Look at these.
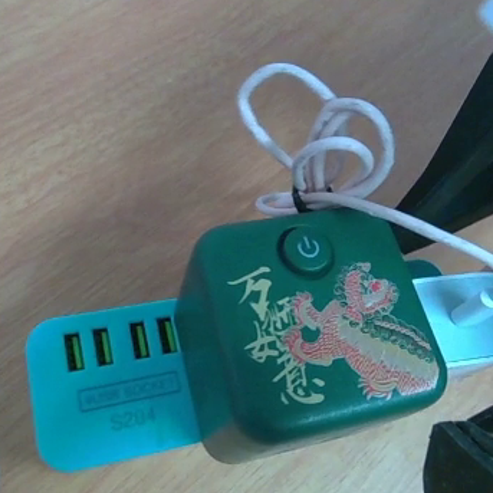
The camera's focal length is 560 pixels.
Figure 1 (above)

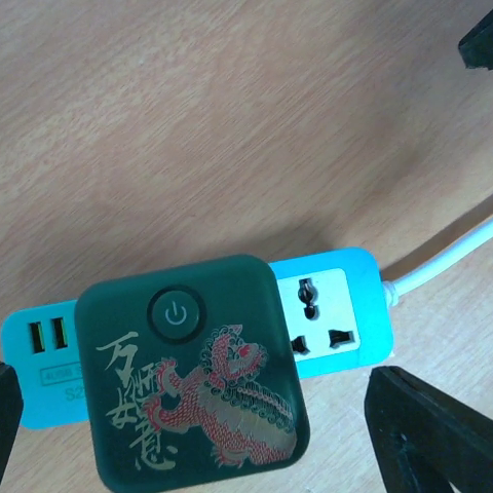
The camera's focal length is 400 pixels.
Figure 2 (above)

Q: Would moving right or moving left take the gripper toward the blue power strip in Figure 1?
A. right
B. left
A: B
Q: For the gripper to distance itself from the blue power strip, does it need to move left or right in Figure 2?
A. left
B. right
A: A
